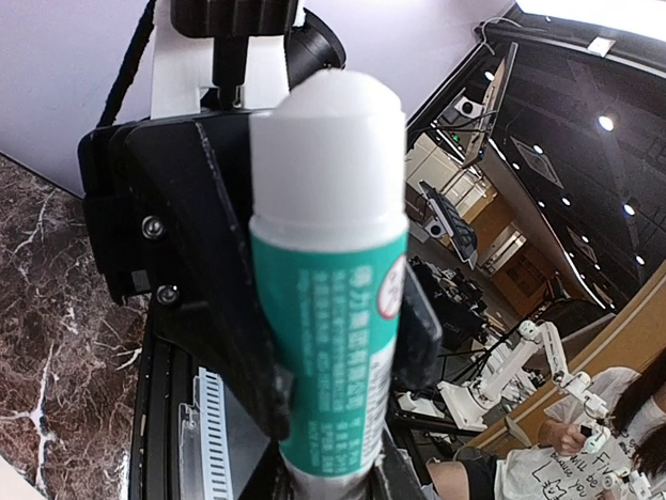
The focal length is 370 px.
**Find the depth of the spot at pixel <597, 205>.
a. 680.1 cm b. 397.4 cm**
b. 397.4 cm

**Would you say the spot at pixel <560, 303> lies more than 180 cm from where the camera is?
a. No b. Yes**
b. Yes

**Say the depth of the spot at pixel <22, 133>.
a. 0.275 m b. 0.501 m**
b. 0.501 m

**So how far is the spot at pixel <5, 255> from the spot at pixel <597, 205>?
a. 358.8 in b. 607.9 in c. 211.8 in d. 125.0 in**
c. 211.8 in

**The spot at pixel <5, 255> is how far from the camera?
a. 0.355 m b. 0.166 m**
a. 0.355 m

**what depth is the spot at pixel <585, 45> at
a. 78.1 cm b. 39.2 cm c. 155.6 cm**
b. 39.2 cm

